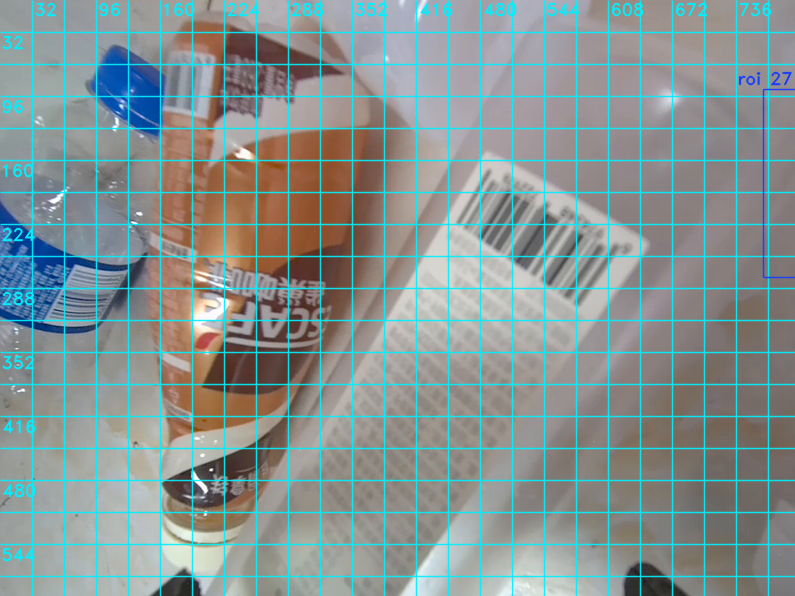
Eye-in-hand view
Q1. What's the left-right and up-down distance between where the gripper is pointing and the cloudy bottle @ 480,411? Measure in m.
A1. 0.013 meters right; 0.042 meters up.

